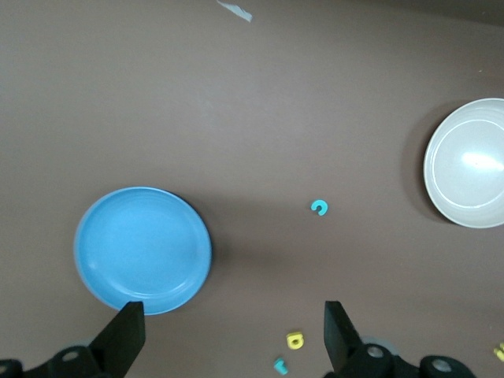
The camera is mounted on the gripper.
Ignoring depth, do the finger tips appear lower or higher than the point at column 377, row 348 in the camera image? higher
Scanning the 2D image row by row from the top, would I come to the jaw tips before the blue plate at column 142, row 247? no
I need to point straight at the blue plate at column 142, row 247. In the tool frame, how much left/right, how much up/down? 16.2 cm to the left, then 5.0 cm down
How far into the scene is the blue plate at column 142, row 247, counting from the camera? 47.0 cm
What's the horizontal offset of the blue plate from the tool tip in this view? 16.2 cm to the left
